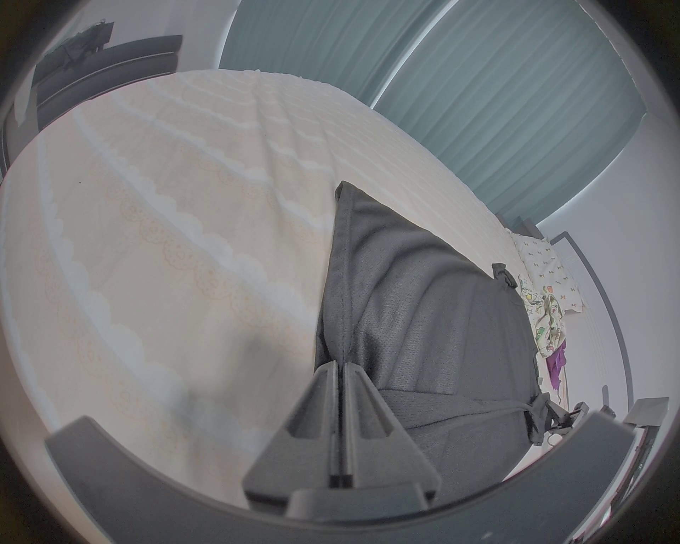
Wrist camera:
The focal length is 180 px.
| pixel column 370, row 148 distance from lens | 35.1 centimetres |
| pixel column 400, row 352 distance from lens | 12.0 centimetres |
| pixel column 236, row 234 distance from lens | 11.5 centimetres |
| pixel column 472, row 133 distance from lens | 97.5 centimetres |
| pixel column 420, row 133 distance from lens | 112.3 centimetres |
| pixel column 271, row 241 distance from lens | 12.5 centimetres |
